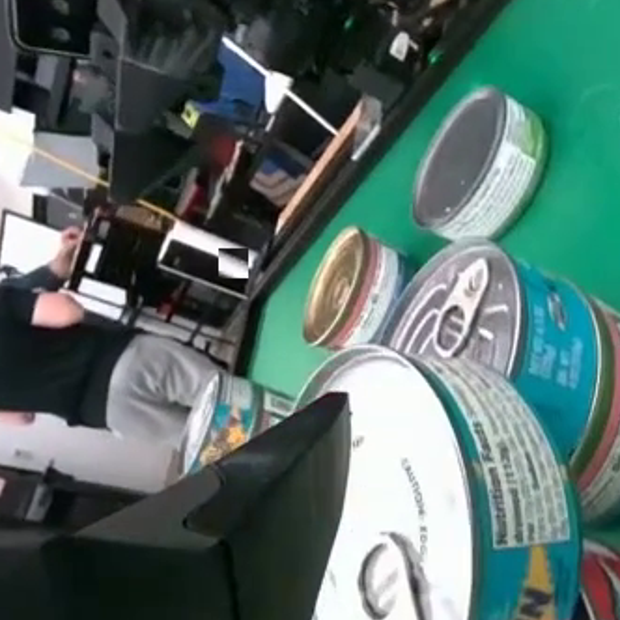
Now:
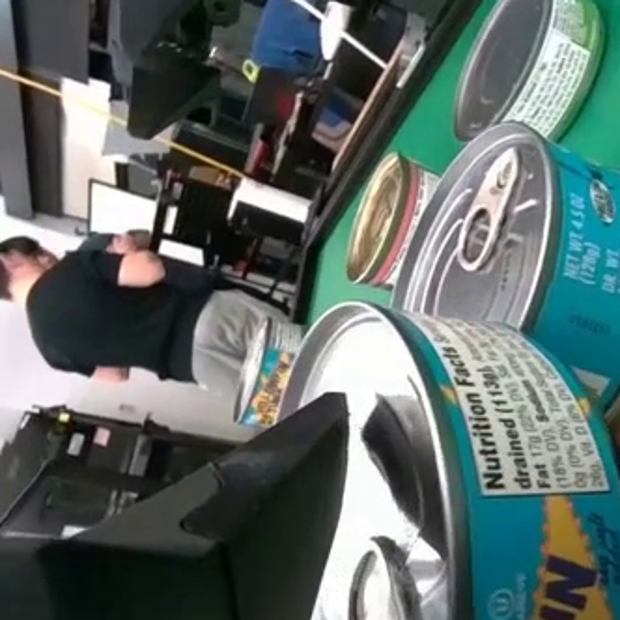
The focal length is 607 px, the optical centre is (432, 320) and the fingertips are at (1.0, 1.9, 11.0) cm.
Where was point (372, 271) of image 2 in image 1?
[330, 335]
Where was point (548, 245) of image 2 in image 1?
[517, 347]
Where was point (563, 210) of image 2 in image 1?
[528, 318]
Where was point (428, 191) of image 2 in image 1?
[387, 267]
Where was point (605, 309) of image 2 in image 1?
[559, 399]
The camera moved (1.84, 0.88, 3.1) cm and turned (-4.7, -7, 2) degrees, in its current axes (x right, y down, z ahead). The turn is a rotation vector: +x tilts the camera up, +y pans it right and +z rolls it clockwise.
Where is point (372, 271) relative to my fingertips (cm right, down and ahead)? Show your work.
Same point in image 1: (330, 335)
Lens distortion: small
Without the rotation = (330, 335) rotated by (4.7, 7, -2) degrees = (405, 287)
Parallax in x = 405 - 372 = 33 px
Pixels from centre = 405 - 432 = -27 px
Depth = (focal length × move right - pixels from centre × move ahead) / parallax = (607 × 1.84 - (-27) × 3.1) / 33 = (1116.88 - (-83.7)) / 33 = 1200.58 / 33 = 36.4 cm
Right of the camera = (x - centre x) × depth / focal length = (372 - 432) × 36.4 / 607 = -3.6 cm
Down from the camera = (y - centre y) × depth / focal length = (271 - 320) × 36.4 / 607 = -2.9 cm
From the fingertips = (right, down, depth) - fingertips = (-3.6, -2.9, 36.4) - (1.0, 1.9, 11.0) = (-4.6, -4.8, 25.4) cm
Between the fingers? no
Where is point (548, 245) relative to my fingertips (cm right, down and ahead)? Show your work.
Same point in image 1: (517, 347)
Lens distortion: small
Without the rotation = (517, 347) rotated by (4.7, 7, -2) degrees = (594, 293)
Parallax in y = 293 - 245 = 48 px
Pixels from centre = 293 - 320 = -27 px
Depth = (focal length × move down - pixels from centre × move ahead) / parallax = (607 × 0.88 - (-27) × 3.1) / 48 = (534.16 - (-83.7)) / 48 = 617.86 / 48 = 12.9 cm
Right of the camera = (x - centre x) × depth / focal length = (548 - 432) × 12.9 / 607 = 2.5 cm
Down from the camera = (y - centre y) × depth / focal length = (245 - 320) × 12.9 / 607 = -1.6 cm
From the fingertips = (right, down, depth) - fingertips = (2.5, -1.6, 12.9) - (1.0, 1.9, 11.0) = (1.5, -3.5, 1.9) cm
Between the fingers? no
